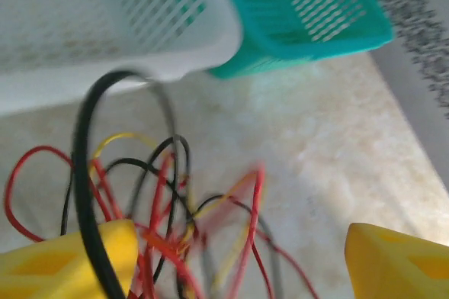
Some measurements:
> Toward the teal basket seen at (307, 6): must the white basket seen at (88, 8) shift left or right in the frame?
right
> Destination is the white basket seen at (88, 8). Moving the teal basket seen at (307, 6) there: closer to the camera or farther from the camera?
closer
